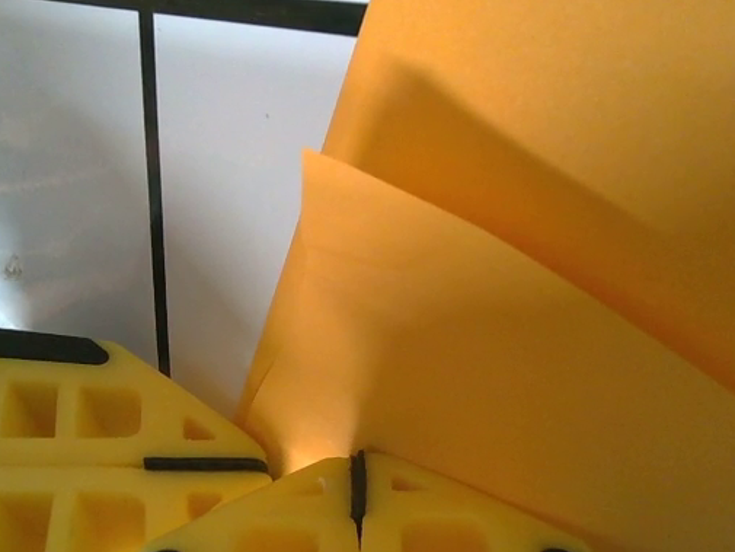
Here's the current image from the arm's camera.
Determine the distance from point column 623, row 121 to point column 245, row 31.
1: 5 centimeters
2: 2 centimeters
1
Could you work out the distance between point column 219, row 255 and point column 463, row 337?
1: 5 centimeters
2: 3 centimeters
1
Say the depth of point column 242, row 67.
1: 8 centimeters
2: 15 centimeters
1
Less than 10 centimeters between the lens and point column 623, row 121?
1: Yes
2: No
1
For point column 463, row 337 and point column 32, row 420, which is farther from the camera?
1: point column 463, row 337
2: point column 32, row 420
2
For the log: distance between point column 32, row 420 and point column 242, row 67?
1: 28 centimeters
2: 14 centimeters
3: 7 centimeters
3
